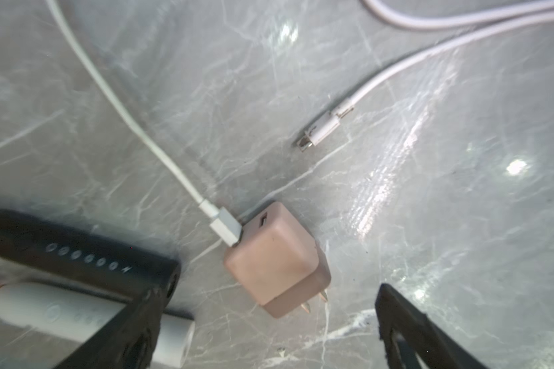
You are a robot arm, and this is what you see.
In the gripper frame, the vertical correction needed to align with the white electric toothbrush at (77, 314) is 6 cm down.
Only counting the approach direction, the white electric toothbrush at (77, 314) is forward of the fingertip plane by 3 cm.
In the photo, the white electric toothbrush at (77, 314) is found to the left of the gripper.
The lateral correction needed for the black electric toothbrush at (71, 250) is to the left.
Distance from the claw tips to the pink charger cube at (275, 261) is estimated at 2 cm.
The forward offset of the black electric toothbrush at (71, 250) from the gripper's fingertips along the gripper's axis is 4 cm.
